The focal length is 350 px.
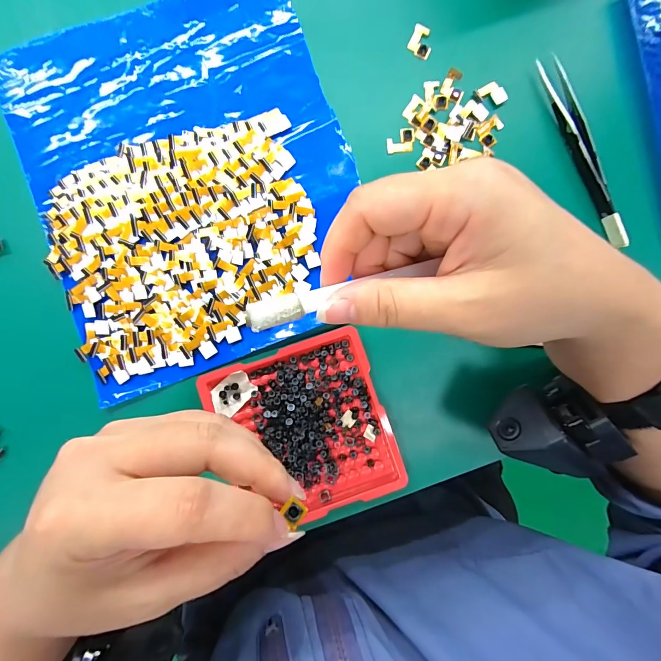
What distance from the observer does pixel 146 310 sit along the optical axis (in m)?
0.21

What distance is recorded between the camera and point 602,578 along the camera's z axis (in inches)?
7.21

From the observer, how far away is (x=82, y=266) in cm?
21.5

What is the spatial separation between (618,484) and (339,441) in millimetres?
169

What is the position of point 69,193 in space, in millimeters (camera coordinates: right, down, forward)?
(-161, -85, 215)

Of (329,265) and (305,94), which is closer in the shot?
(329,265)

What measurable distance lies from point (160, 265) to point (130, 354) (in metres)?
0.06

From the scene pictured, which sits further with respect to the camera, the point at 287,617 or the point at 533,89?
the point at 533,89

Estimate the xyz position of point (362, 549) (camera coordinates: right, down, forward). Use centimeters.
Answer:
(2.3, 16.0, 25.6)

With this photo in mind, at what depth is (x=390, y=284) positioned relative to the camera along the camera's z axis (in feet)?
0.42

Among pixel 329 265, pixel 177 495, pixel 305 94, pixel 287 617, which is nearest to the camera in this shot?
pixel 177 495

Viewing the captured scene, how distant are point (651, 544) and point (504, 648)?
106 millimetres

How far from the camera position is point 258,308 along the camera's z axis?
13.0cm

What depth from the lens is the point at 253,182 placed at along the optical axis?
0.22 meters

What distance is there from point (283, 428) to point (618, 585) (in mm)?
189

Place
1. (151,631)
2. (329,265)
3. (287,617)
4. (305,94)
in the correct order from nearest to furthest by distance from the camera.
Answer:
(329,265)
(151,631)
(287,617)
(305,94)

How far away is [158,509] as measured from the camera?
10.2 cm

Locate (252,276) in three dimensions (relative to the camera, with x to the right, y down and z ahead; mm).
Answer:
(-48, -34, 216)

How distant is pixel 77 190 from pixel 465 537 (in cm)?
34.7

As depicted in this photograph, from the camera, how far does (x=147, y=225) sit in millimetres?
216

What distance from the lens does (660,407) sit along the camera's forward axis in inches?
6.11

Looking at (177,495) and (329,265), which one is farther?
(329,265)
